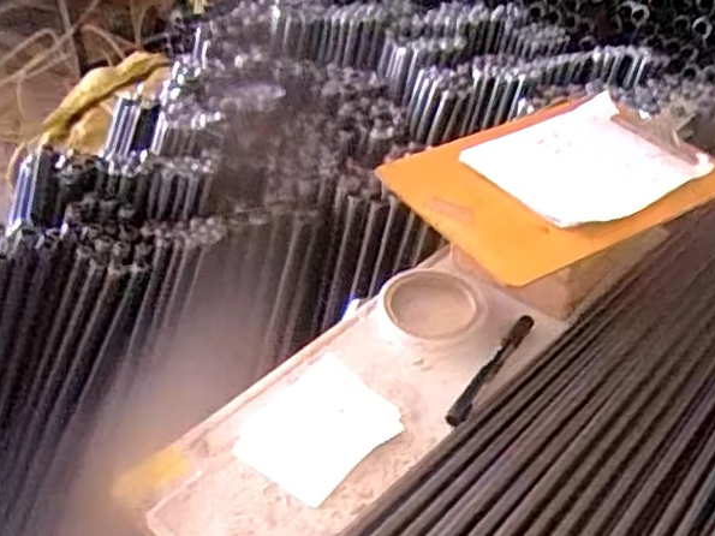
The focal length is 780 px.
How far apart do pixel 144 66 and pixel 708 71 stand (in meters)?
1.370

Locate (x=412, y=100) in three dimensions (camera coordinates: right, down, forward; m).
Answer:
(0.077, -0.232, 1.078)

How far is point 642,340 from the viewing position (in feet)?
2.229

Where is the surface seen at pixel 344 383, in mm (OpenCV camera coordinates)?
(-11, 95, 635)

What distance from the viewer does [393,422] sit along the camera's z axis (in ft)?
2.019

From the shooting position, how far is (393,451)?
0.601m

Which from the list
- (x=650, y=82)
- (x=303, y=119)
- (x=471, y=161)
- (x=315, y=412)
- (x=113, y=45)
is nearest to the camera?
(x=315, y=412)

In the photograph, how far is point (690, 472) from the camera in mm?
565

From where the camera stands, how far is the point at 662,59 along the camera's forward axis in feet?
3.257

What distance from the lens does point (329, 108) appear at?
43.67 inches

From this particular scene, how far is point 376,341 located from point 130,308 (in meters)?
0.356

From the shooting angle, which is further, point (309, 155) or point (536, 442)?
point (309, 155)

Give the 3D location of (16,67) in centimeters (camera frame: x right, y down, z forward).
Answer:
(-105.4, -61.9, 243.7)

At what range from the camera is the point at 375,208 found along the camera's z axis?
1004 millimetres

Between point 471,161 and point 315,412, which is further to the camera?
point 471,161

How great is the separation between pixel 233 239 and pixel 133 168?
0.477ft

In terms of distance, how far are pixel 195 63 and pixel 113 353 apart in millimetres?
529

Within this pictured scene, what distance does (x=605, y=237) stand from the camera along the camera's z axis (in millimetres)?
621

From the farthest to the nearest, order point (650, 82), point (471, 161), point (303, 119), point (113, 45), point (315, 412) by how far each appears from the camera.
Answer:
point (113, 45) → point (303, 119) → point (650, 82) → point (471, 161) → point (315, 412)

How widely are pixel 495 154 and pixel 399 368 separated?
0.218 meters

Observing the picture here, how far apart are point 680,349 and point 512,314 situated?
0.148m

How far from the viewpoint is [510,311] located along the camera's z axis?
695 millimetres
